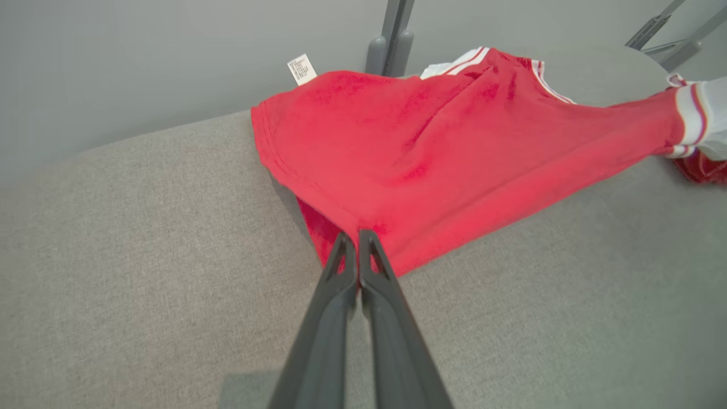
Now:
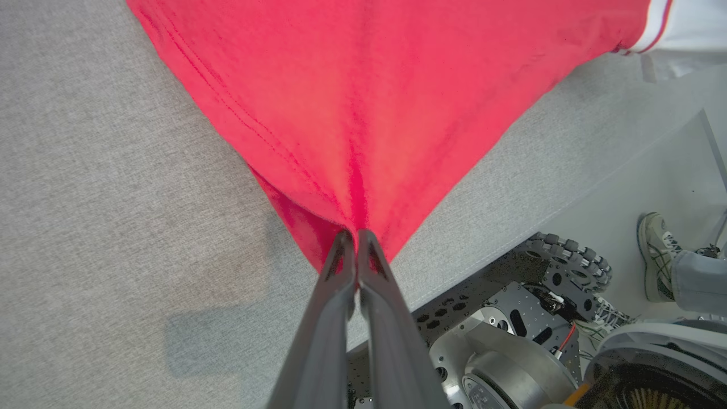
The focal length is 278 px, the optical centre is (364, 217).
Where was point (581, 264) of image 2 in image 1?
out of view
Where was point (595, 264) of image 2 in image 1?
out of view
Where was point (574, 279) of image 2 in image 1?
out of view
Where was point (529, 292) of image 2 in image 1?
out of view
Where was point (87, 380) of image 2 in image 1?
out of view
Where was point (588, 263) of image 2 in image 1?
out of view
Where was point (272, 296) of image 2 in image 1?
out of view
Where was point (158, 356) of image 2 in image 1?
out of view
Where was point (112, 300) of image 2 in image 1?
out of view
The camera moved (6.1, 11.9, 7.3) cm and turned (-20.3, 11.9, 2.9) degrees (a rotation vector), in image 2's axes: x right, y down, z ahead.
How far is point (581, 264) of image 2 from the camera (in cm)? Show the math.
Match in image 1: out of view, so can't triangulate
Depth ~ 56.2 cm
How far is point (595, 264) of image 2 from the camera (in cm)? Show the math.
Match in image 1: out of view, so can't triangulate
Depth ~ 55.0 cm
